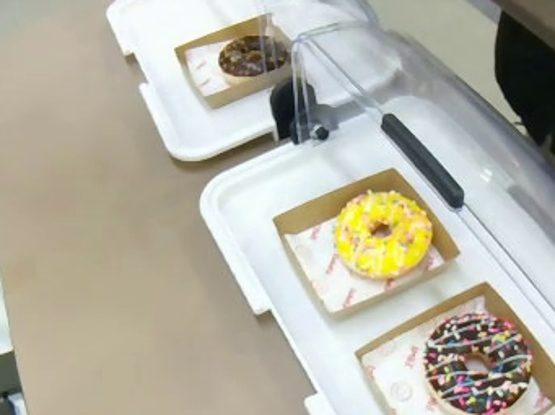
Q: Were the photo printed and hung upside down on a wall, which of the chocolate donut near 248,57 or the yellow donut near 384,230 would be seen nearer the floor?
A: the chocolate donut
Q: A horizontal scan of the image sees the sprinkled donut near 476,396 before the chocolate donut near 248,57. At which edge, right or left, does the scan finish?
A: left
Q: To keep a tool well away from the yellow donut near 384,230, on which side of the sprinkled donut near 476,396 should it wait, right or left in the image?
A: right
Q: If the gripper always grabs whichever remaining object is closest to the camera, would it grab the chocolate donut near 248,57 earlier than the sprinkled donut near 476,396?
A: no
Q: Would choosing the yellow donut near 384,230 be an error if the request was for whichever of the yellow donut near 384,230 and the chocolate donut near 248,57 is further right in the image?
A: no
